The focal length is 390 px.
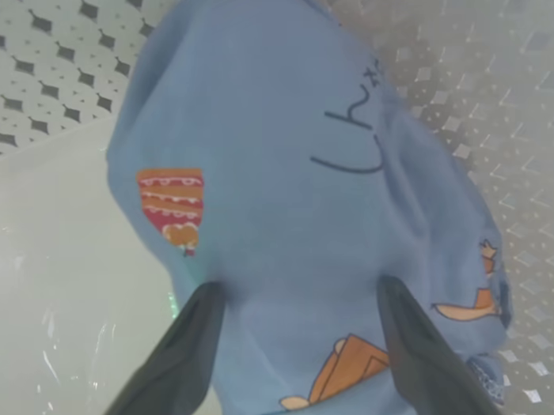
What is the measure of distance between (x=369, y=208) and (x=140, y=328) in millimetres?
123

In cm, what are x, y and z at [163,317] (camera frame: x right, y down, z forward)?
(-4.8, 4.7, 17.0)

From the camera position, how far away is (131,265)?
0.547ft

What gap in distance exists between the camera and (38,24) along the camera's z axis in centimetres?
9.0

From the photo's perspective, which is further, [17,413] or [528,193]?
[17,413]

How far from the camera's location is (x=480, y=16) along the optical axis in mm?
102

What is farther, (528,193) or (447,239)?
(528,193)

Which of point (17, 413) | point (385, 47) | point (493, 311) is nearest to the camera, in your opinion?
point (493, 311)

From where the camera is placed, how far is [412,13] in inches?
4.42

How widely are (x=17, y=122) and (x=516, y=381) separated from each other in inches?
8.05

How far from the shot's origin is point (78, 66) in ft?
0.356

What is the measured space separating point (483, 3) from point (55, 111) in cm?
12.7

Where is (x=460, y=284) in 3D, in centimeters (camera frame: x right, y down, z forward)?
(5.0, 2.1, 10.3)

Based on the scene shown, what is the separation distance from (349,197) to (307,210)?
0.010 meters

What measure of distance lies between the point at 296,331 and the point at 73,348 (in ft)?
0.375

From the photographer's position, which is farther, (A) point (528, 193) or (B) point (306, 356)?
(A) point (528, 193)

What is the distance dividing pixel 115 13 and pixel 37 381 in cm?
14.9

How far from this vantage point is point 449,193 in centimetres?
10.1

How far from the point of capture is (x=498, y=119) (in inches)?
4.84

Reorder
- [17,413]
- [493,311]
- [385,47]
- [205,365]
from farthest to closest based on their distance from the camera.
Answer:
[17,413] > [385,47] > [493,311] > [205,365]

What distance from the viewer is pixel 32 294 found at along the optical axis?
0.162m

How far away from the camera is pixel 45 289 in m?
0.163

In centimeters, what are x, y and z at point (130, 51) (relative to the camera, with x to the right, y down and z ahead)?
(-3.9, -4.2, 10.9)
